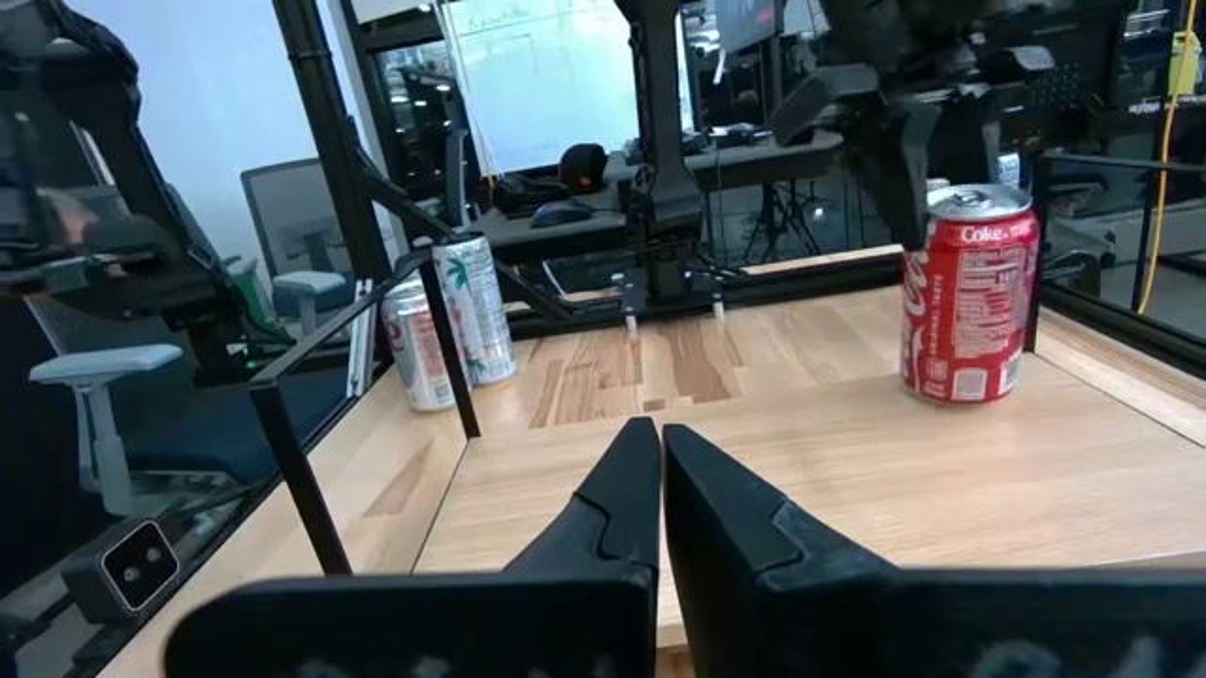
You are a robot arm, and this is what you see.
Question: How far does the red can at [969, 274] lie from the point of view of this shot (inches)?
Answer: 14.0in

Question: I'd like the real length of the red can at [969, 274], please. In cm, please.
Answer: 13.2cm

